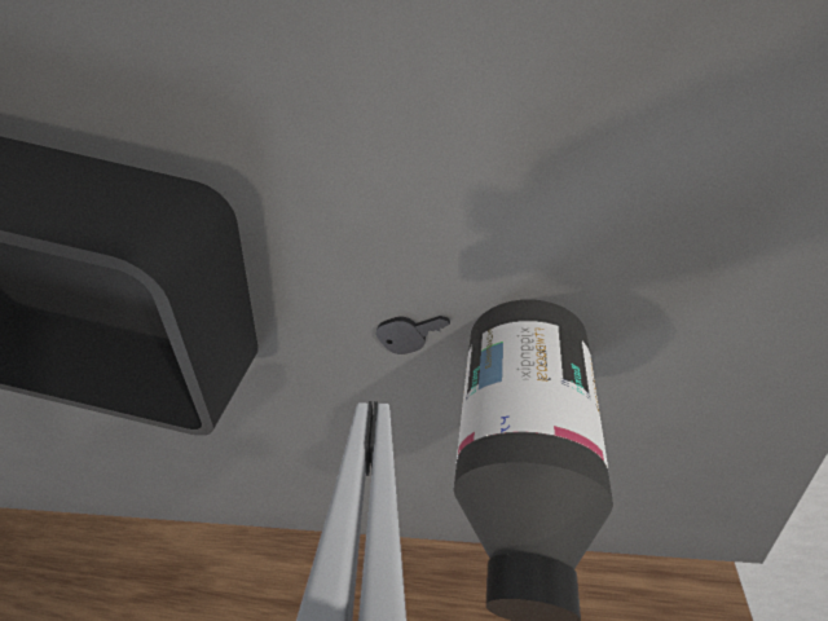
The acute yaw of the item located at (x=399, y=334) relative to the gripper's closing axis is 34°.
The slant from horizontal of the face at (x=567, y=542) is 55°.
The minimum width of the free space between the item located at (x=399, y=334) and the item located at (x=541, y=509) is 0.5 inches.
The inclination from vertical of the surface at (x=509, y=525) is 35°.
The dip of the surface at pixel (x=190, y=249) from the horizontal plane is 90°.
